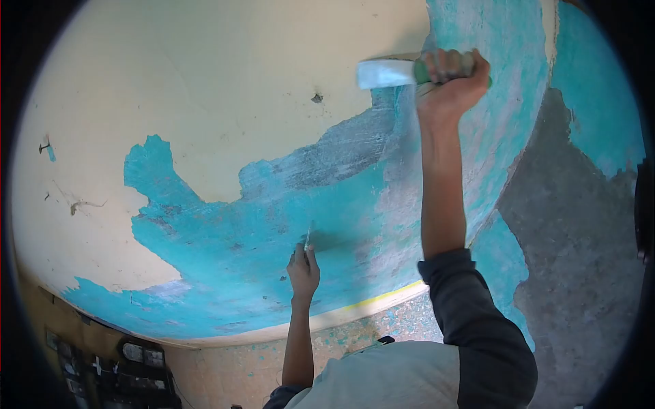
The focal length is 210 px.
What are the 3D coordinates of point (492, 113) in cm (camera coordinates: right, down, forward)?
(38.6, -23.5, 35.2)

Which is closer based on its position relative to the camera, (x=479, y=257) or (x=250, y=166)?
(x=250, y=166)

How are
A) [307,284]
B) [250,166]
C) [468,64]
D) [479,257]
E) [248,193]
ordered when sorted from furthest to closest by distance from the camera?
[479,257]
[307,284]
[248,193]
[250,166]
[468,64]

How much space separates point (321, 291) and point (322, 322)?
811 mm

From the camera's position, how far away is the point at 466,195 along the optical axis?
0.612m

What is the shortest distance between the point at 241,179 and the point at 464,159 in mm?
520

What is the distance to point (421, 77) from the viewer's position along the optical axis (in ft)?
0.682

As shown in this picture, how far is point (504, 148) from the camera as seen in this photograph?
0.462 metres

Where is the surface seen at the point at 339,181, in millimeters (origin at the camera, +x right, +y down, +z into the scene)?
(16, -58, 403)

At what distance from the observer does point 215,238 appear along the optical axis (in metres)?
0.423

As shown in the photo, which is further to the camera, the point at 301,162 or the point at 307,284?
the point at 307,284

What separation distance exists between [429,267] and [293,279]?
30.9 cm

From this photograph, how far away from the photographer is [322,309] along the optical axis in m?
1.134

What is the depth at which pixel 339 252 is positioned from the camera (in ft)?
2.100

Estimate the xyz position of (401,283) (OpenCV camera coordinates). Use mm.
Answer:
(455, 469, 1255)

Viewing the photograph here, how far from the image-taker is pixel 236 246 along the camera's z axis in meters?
0.468

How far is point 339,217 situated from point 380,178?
0.135 metres

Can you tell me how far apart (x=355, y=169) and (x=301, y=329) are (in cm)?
37.3

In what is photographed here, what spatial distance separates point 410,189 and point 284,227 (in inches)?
12.25

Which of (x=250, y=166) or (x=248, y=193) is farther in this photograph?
(x=248, y=193)

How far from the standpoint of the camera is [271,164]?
0.328 meters

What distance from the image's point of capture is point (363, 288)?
1.038 meters

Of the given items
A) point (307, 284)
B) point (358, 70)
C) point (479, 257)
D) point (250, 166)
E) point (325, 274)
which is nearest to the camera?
point (358, 70)
